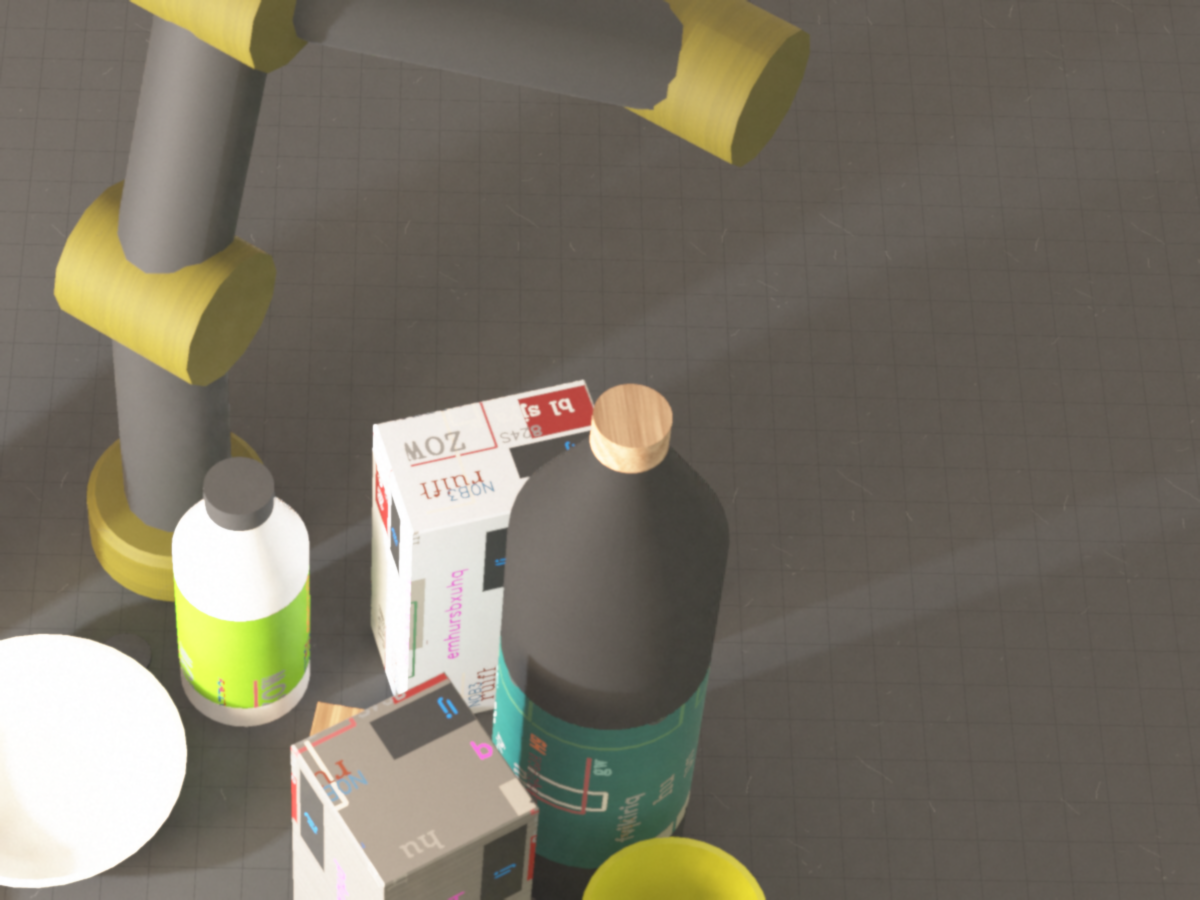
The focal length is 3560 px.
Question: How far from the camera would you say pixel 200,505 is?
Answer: around 1.54 metres

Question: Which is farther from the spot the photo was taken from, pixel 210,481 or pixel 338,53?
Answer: pixel 338,53

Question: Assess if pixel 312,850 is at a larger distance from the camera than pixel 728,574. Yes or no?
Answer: no

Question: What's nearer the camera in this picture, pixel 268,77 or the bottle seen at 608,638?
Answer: the bottle seen at 608,638

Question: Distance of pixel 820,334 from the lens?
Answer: around 1.77 metres

